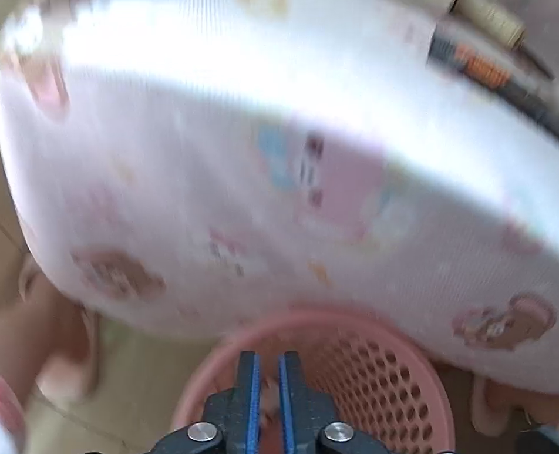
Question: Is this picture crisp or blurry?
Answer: Rather blurry

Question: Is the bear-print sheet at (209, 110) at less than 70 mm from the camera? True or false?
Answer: false

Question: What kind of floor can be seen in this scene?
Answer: A beige, tiled-looking floor

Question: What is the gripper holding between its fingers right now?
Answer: Nothing that can be seen

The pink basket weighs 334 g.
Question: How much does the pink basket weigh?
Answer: The pink basket weighs 334 g.

